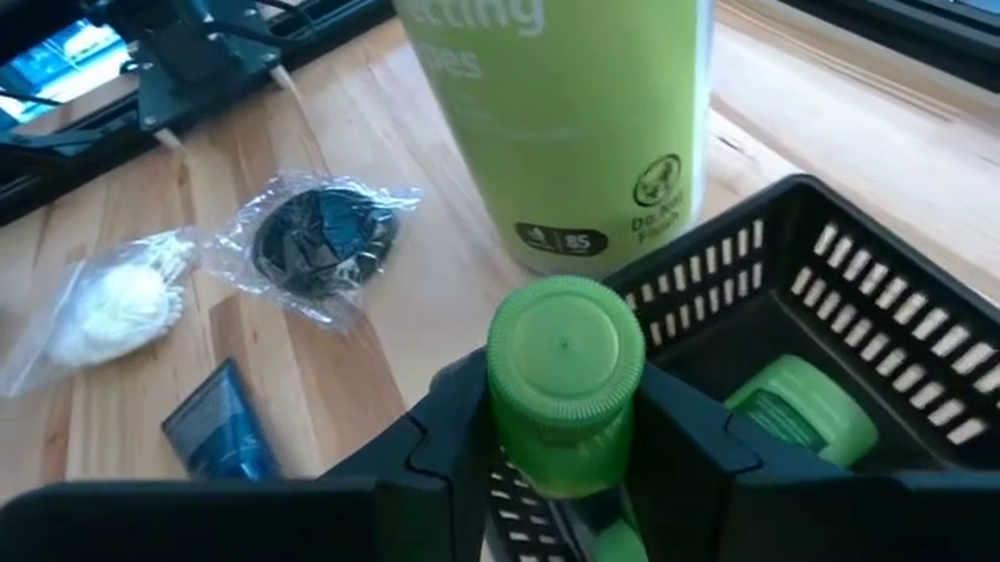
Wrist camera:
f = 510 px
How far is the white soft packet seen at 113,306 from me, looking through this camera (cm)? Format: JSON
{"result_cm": 28.4}
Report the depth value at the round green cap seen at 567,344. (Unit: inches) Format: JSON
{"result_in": 3.0}
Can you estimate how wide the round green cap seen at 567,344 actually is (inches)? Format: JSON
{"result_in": 0.9}
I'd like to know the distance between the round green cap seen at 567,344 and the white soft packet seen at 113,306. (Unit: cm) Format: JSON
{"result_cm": 31.2}
